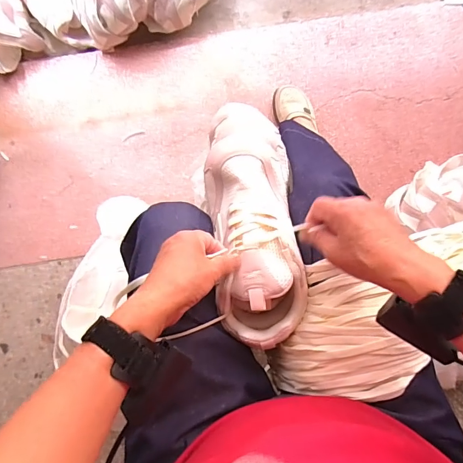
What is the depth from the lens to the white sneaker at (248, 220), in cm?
47.7
